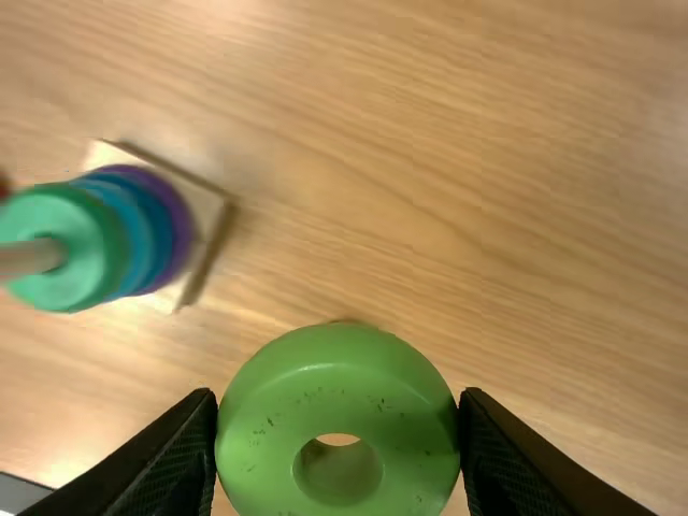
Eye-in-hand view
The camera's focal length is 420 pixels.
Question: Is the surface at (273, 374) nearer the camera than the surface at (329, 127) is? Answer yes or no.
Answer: yes

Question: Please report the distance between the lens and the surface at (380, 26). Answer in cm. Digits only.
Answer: 25.0

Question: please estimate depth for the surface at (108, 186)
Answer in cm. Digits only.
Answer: 20.2

